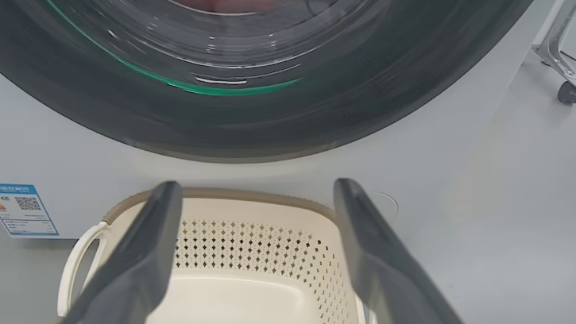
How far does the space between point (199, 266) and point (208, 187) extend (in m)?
0.104

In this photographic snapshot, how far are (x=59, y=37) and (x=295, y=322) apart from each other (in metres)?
0.376

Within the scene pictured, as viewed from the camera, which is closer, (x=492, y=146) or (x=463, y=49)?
(x=463, y=49)

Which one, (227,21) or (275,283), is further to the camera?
(275,283)

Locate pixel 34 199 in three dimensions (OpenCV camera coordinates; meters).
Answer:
(-0.285, 0.043, 0.412)

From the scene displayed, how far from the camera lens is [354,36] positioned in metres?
0.332

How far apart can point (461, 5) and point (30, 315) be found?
50.8 cm

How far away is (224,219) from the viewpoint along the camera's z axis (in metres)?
0.456

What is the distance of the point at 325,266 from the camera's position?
0.446m

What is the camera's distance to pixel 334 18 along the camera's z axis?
0.336m

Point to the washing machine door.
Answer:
(62, 75)

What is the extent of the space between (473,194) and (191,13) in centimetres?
61.0

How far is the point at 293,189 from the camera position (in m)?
0.462

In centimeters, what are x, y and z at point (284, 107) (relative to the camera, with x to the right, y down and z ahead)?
(-0.3, -5.0, 35.5)

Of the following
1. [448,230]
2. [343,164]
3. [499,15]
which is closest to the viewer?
[499,15]

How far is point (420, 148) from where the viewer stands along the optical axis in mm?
450

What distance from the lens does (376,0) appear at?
1.059 feet

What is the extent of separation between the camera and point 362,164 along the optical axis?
461mm
